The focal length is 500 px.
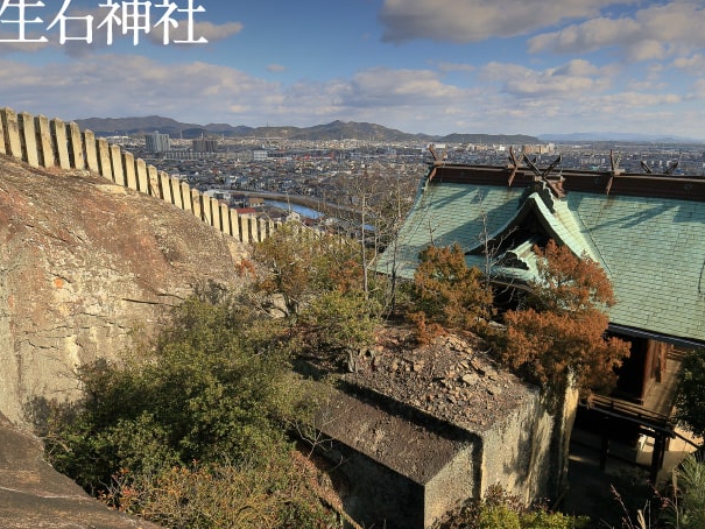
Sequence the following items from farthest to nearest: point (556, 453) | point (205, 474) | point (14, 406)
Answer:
point (556, 453) → point (14, 406) → point (205, 474)

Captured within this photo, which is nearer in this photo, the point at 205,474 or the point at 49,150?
the point at 205,474

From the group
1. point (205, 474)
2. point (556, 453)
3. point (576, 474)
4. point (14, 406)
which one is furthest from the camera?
point (576, 474)

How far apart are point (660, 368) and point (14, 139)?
21692mm

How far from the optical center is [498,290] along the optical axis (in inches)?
641

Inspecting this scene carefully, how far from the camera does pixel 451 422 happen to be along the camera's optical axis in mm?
11263

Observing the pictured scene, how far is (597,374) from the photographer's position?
11978 mm

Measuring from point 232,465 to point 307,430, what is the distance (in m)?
2.28

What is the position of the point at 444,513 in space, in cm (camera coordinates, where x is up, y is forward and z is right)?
(-565, 1119, 212)

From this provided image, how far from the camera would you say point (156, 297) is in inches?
586

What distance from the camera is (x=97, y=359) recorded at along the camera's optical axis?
13.8m

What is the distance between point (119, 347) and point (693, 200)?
18830 mm

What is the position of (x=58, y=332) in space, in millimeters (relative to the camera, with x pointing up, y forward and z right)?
(-1653, 13179, -7044)

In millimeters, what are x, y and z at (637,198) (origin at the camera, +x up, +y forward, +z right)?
(2473, 17473, 10754)

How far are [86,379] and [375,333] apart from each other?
7.14 m

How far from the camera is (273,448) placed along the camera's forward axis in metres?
11.0

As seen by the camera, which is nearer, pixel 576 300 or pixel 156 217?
pixel 576 300

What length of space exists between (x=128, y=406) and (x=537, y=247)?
39.5 ft

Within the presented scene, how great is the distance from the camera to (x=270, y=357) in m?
11.9

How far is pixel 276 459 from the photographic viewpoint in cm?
1119

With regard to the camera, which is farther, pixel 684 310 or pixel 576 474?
pixel 576 474

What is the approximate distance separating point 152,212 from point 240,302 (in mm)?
3818

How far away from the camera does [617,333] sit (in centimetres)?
1492
